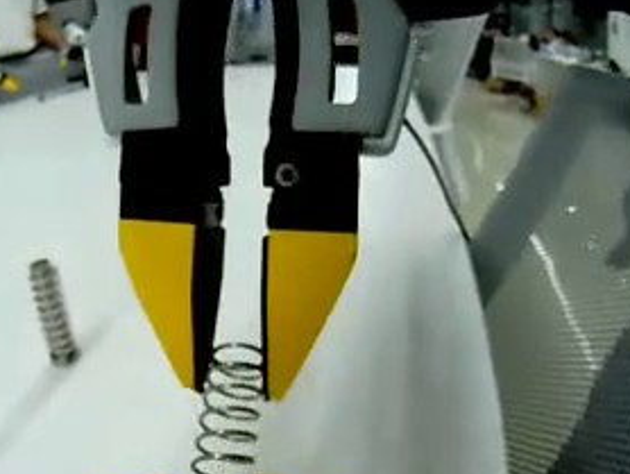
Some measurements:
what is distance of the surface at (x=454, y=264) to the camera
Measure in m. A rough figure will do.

0.34 m

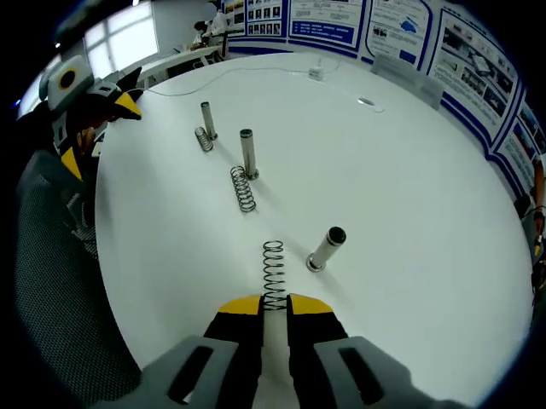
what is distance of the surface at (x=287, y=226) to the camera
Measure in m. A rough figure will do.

0.17 m

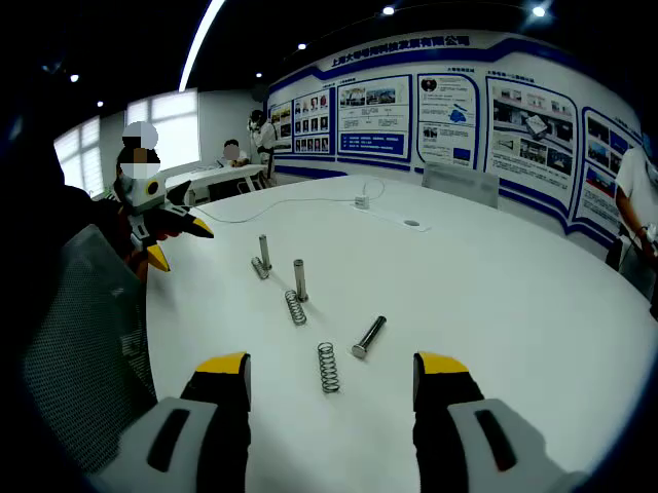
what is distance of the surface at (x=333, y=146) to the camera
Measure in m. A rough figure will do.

2.94 m

